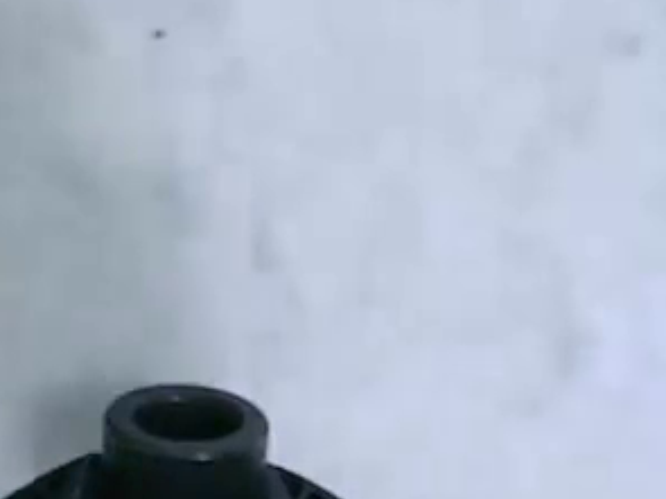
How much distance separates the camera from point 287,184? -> Depth: 13 centimetres.
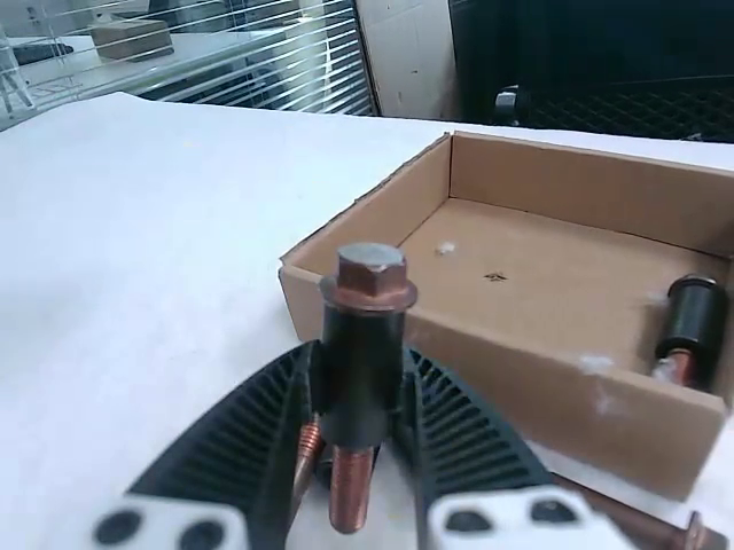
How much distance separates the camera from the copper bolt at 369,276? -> Depth: 11 centimetres.
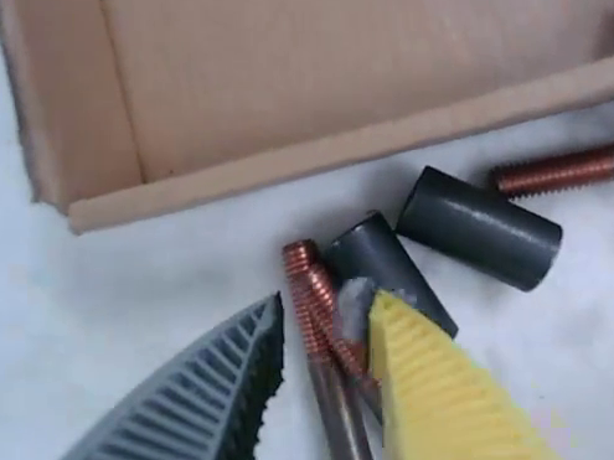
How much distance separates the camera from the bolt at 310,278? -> Depth: 15 centimetres.
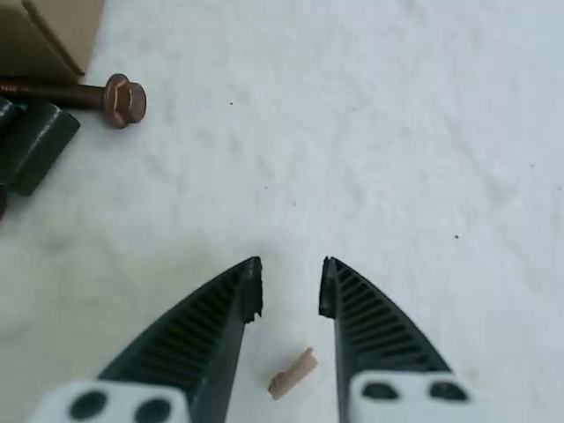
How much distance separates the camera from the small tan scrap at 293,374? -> Depth: 14 centimetres.
